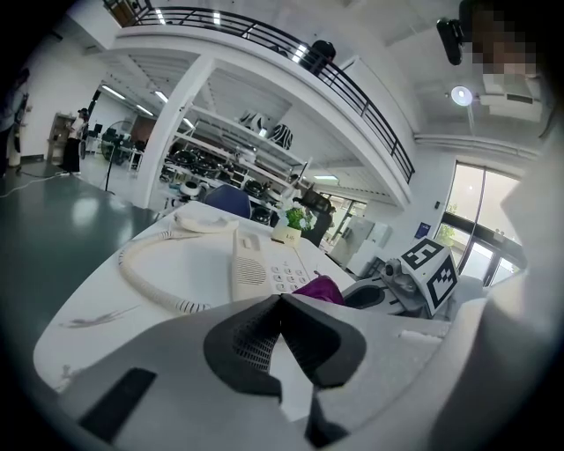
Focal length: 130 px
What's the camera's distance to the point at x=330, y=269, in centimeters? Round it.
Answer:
52 centimeters
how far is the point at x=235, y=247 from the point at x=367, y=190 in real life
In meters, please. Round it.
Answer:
4.90 meters
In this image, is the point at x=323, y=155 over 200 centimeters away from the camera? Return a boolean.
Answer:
true
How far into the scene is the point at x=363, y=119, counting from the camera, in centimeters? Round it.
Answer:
193 centimeters
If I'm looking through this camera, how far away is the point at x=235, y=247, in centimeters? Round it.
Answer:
24 centimeters
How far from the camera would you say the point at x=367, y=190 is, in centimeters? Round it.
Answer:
391 centimeters
